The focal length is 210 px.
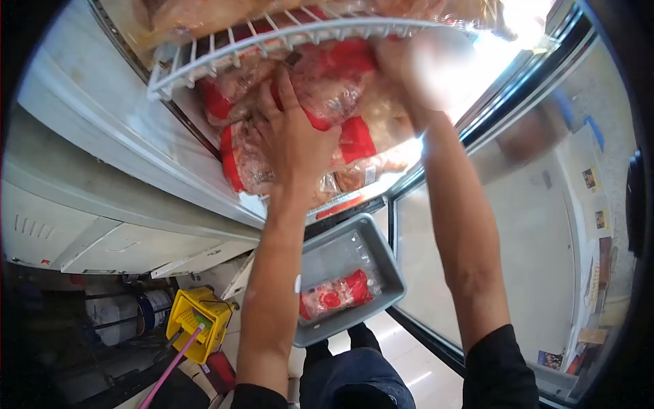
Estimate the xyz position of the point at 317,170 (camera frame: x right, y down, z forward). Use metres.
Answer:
(-0.006, -0.038, 0.248)

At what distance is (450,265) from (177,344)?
1.26 meters

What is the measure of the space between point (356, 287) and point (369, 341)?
35.5cm

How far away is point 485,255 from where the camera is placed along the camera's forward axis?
0.536 feet

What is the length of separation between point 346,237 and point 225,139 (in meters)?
0.62

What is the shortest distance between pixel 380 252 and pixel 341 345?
515 mm

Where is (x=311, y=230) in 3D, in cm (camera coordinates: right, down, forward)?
(-4.9, 11.9, 91.5)

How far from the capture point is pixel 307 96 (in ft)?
0.79

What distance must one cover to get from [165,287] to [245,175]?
1336 mm

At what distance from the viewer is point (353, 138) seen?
0.33m

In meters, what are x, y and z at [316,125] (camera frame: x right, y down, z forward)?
(-0.007, -0.097, 0.252)

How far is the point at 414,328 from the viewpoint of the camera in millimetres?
520

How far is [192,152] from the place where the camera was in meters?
0.21

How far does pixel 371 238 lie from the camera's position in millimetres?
821

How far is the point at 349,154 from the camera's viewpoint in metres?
0.32

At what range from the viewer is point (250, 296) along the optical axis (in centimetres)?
22.1

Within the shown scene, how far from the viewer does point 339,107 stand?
24.7 cm
